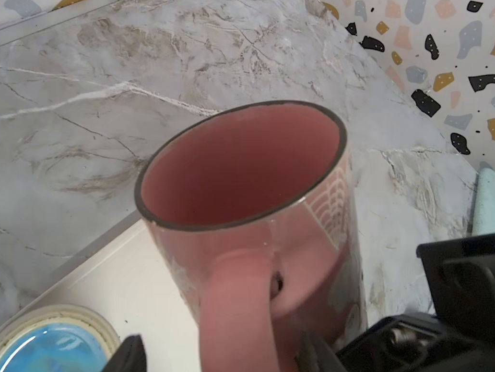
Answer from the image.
Question: Would the jaws have to travel up or down in the wrist-cam image to be aimed directly at the pink mug?
Answer: up

Question: Gripper needs to go left or right to reach the pink mug?
Answer: right

Question: How much approach distance remains between the fingertips and the pink mug?
Answer: 1.1cm

